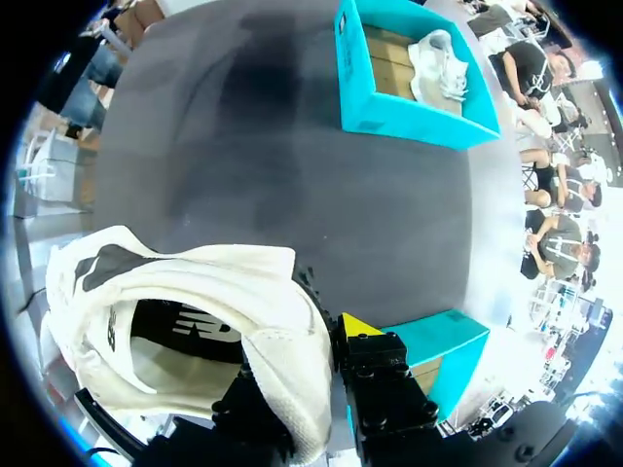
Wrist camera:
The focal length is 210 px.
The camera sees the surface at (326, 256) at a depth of 371 millimetres.
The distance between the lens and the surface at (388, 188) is 374 millimetres.
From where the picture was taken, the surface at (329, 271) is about 376 millimetres away.
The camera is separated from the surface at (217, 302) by 67 millimetres.
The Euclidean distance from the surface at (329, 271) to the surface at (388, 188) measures 196 millimetres.
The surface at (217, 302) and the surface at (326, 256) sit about 307 millimetres from each other.
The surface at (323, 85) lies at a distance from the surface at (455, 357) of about 734 millimetres.
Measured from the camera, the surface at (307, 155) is 341 millimetres away.
